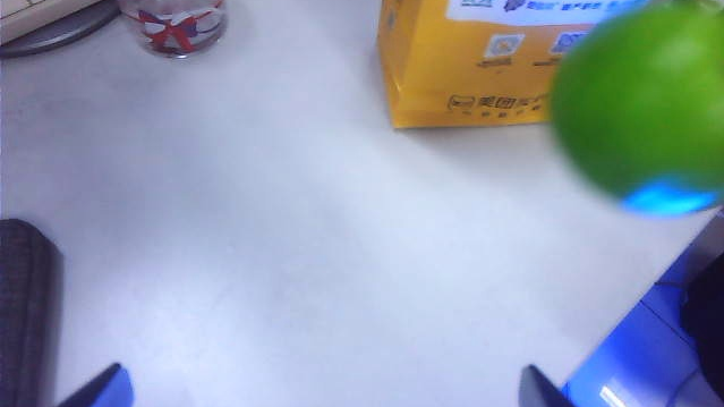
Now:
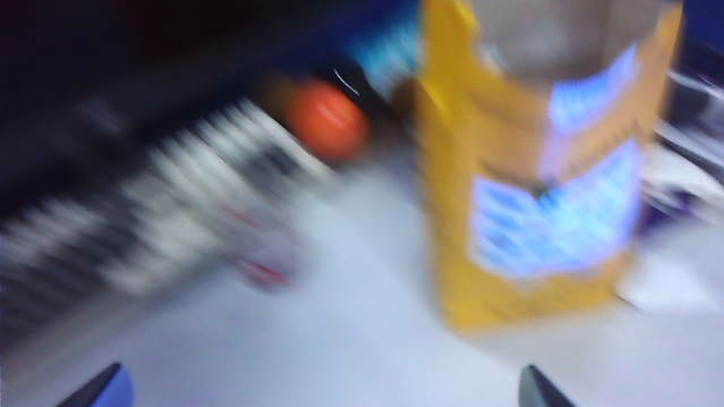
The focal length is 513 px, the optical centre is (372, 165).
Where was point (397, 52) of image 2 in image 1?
out of view
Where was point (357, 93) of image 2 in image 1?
out of view
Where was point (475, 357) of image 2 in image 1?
[419, 160]
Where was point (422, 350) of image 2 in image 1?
[359, 146]
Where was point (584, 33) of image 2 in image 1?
out of view
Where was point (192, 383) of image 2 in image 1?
[70, 155]
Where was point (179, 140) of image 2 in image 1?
out of view
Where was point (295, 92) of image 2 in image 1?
out of view
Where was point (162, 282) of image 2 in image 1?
[27, 27]
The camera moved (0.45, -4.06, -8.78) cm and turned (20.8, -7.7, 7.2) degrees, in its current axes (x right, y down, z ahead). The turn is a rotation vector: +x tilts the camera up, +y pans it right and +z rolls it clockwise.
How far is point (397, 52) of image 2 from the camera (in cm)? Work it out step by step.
In image 1: out of view, so can't triangulate
Depth ≈ 69.7 cm
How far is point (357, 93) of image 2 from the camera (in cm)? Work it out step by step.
In image 1: out of view, so can't triangulate
Depth ≈ 62.5 cm
